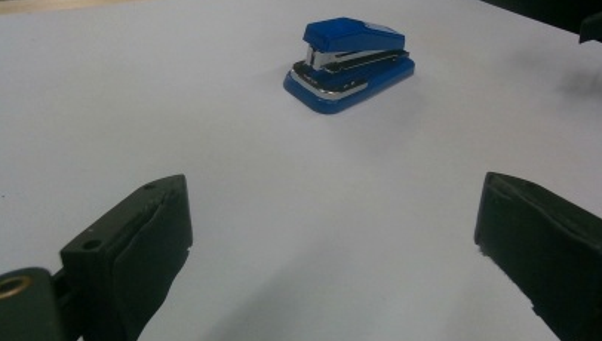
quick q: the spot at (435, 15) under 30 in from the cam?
yes

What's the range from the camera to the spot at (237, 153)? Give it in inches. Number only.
8.2

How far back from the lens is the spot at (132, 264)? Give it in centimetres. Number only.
6.5

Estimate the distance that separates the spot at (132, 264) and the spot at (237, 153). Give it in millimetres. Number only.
147

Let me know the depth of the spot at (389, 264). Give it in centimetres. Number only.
16.7

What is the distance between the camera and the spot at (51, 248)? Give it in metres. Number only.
0.148

